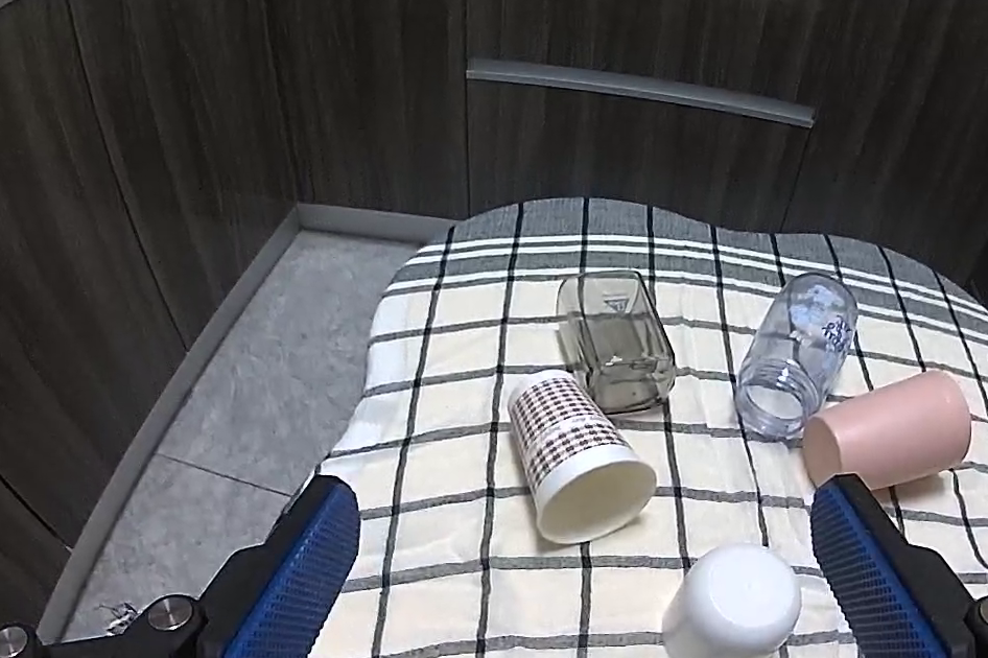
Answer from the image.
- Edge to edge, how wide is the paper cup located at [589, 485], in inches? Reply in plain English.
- The real width of the paper cup located at [589, 485] is roughly 2.4 inches.
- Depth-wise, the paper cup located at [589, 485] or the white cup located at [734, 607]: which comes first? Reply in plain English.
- Measured from the camera, the closer of the paper cup located at [589, 485] and the white cup located at [734, 607] is the white cup.
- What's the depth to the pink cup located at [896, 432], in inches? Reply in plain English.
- In this image, the depth of the pink cup located at [896, 432] is roughly 15.1 inches.
